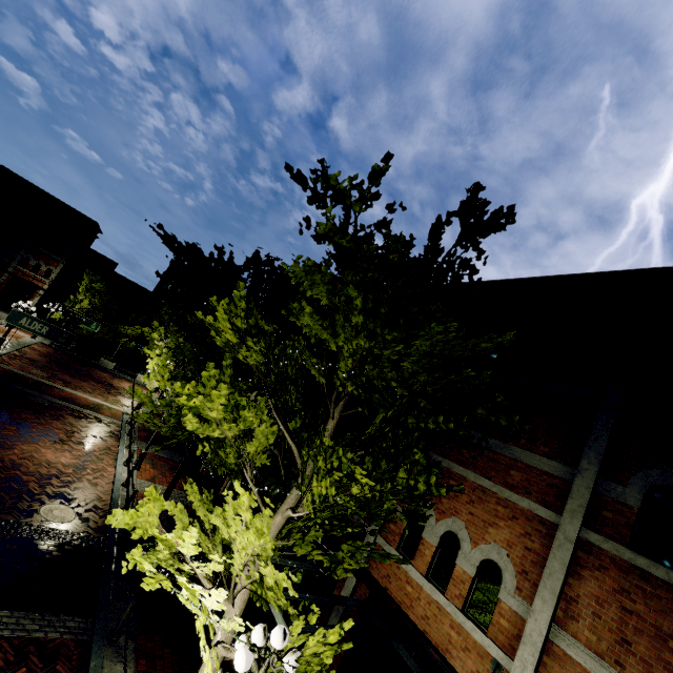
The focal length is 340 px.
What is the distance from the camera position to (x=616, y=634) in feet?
16.4

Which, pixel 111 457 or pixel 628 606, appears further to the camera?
pixel 111 457

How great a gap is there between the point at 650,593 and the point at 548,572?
4.32 feet

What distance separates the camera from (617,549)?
211 inches

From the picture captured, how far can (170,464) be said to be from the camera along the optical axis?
59.9 ft

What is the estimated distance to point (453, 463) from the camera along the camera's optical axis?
26.9 feet

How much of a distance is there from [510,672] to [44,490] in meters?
13.8

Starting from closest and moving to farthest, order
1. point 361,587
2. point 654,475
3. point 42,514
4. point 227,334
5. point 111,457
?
point 227,334
point 654,475
point 361,587
point 42,514
point 111,457

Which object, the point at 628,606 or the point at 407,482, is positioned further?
the point at 628,606

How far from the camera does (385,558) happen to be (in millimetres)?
3477

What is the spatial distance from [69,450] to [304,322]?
15.1 metres

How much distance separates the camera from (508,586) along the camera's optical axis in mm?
6234

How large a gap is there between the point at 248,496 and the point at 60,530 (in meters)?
9.01

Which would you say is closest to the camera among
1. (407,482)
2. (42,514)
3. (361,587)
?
(407,482)

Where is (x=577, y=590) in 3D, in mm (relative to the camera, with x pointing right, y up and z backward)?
(3967, -4174, -5531)

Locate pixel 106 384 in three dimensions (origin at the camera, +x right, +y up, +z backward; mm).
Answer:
(-19033, -3963, -27875)

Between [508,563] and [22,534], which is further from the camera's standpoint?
[22,534]

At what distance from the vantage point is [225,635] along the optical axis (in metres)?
5.58

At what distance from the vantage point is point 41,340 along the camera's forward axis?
101 ft

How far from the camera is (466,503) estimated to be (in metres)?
7.57

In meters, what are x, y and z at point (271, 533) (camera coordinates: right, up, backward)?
(-1.15, -3.50, -5.97)

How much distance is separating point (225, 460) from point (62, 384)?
2317 centimetres

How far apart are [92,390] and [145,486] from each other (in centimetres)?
1376
